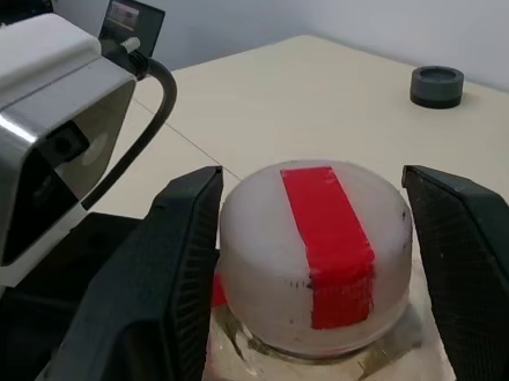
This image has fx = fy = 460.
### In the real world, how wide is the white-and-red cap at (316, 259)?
Somewhere near 1.4 in.

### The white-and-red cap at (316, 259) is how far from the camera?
Approximately 3.1 in.

